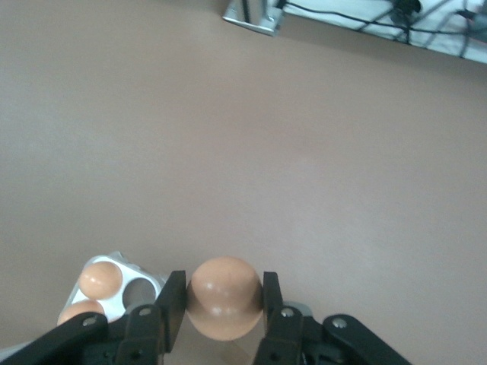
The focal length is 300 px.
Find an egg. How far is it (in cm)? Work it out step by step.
Location: (224, 296)
Edge pixels: (224, 256), (224, 340)
Size in the image = 340 − 256 = 84 px
Real size ≈ 4.2 cm
Depth = focal length × real size / size in the image = 300 × 4.2 / 84 = 15.0 cm
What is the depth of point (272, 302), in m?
0.128
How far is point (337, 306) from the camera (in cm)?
33.3
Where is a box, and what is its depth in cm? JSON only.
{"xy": [115, 306], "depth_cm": 32.8}
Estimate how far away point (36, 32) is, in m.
0.489
